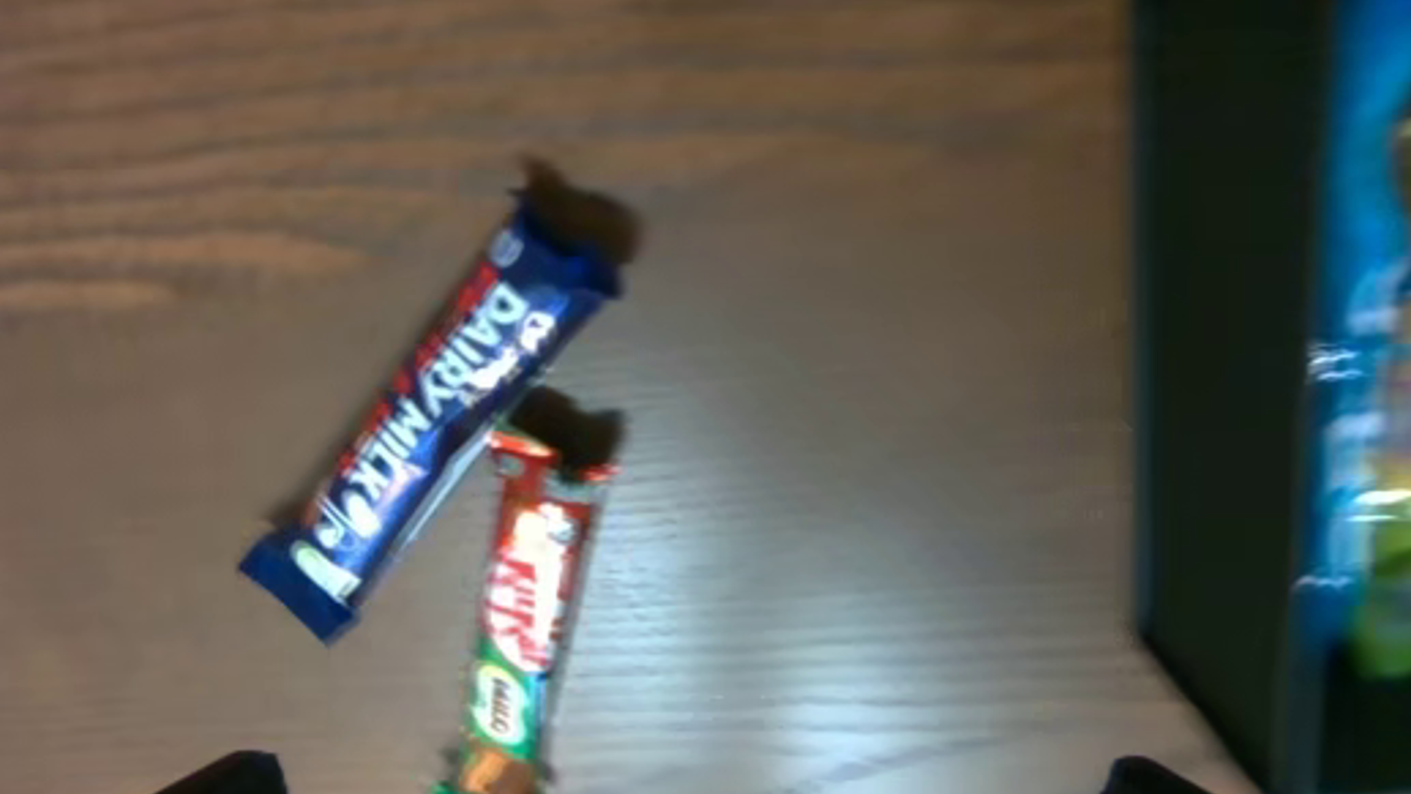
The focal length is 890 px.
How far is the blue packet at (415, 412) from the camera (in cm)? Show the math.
Physical size ≈ 3.0 cm
Opposite edges: (384, 388), (473, 457)
Apparent size = √((473 − 384)² + (457 − 388)²) = 113 px
Distance = focal length × physical size ÷ apparent size = 890 × 3.0 ÷ 113 = 23.6 cm
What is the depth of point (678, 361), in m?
0.253
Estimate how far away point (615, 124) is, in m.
0.232
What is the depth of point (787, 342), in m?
0.249
